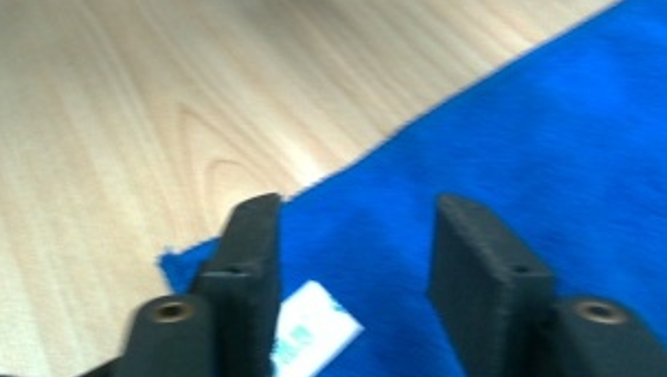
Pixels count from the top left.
Along the camera's viewing axis, the small white label at column 308, row 334 is 5.4 in out.
In this photo, of the spot at pixel column 253, row 174 and the spot at pixel column 543, row 264, the one closer to the camera is the spot at pixel column 543, row 264.
Measured from the camera, the farther of the spot at pixel column 119, row 327 and the spot at pixel column 477, row 147 is the spot at pixel column 477, row 147.
From the spot at pixel column 332, row 172 to the small white label at column 308, row 334 it is 2.3 in.
Relative to the camera, the spot at pixel column 365, row 141 sits at a depth of 6.9 in.
The camera's distance to the spot at pixel column 332, row 172 comes out to 6.7 in.
